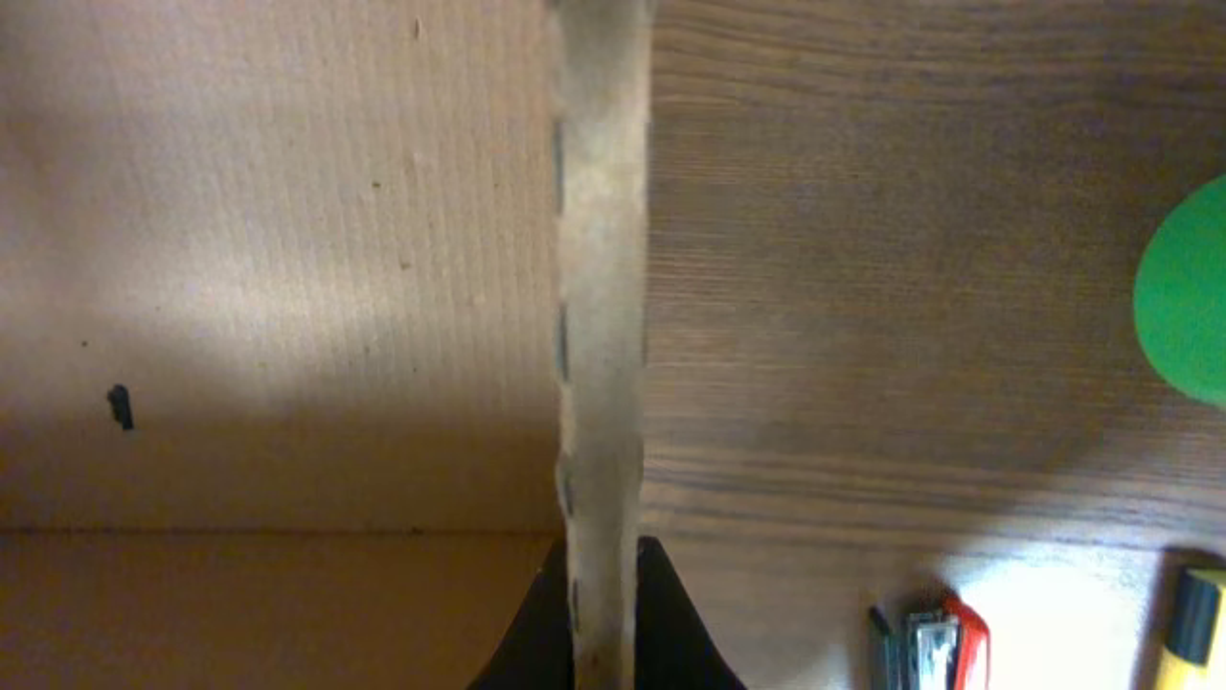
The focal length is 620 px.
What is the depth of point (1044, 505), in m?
0.239
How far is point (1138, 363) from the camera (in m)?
0.230
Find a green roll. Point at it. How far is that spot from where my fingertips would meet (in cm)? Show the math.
Where the fingertips would meet: pixel (609, 567), depth: about 9.5 cm
Green roll: pixel (1180, 275), depth: about 21.9 cm
Ahead = object depth - fingertip depth = 21.9 - 9.5 = 12.4 cm
Right of the fingertips: about 20.2 cm
Down from the fingertips: about -5.9 cm
Total distance = sqrt(ahead^2 + right^2 + down^2) = sqrt(12.4^2 + 20.2^2 + (-5.9)^2) = 24.4 cm
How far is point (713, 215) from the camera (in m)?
0.226
